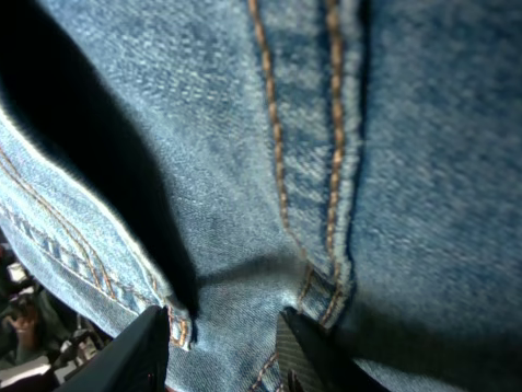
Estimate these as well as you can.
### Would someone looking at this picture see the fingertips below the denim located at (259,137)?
yes

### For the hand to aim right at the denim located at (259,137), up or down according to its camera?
up

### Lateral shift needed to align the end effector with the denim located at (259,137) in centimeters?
right by 0.7

